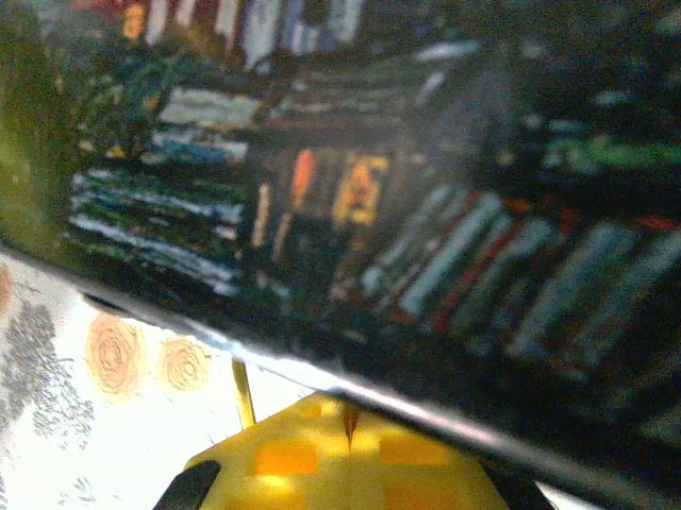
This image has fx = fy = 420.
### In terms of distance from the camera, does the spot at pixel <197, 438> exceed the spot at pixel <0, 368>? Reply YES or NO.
NO.

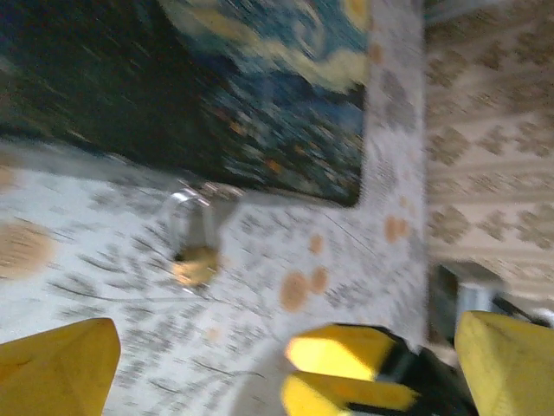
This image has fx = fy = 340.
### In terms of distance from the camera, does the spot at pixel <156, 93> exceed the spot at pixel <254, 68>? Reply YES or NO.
NO.

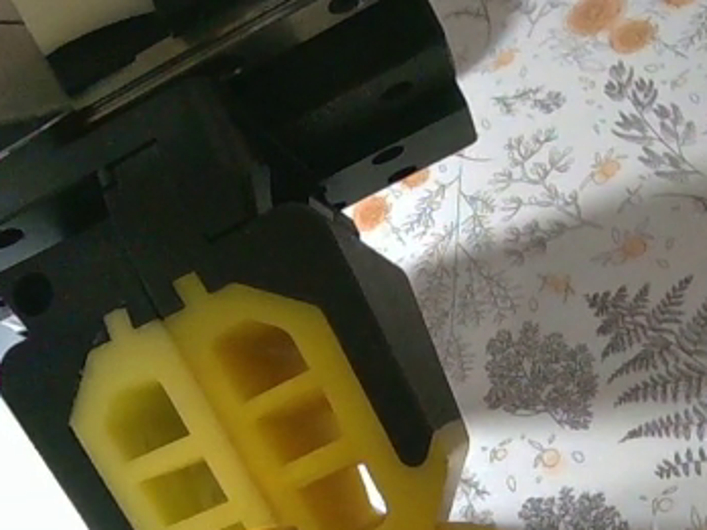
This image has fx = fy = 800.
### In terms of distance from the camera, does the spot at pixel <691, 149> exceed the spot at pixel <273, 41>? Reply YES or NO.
YES.

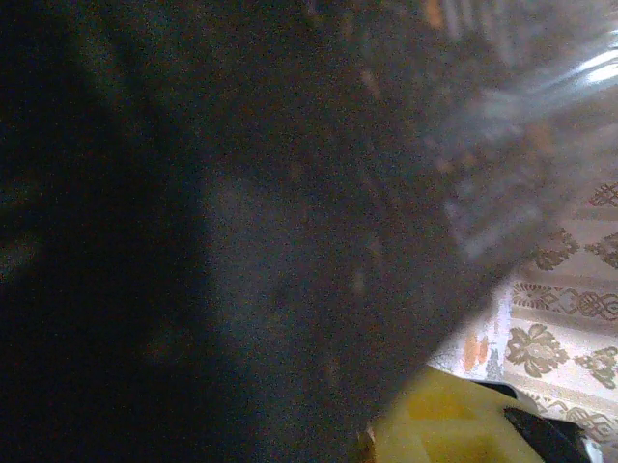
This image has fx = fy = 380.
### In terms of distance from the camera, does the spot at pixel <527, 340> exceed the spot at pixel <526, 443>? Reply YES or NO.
YES.

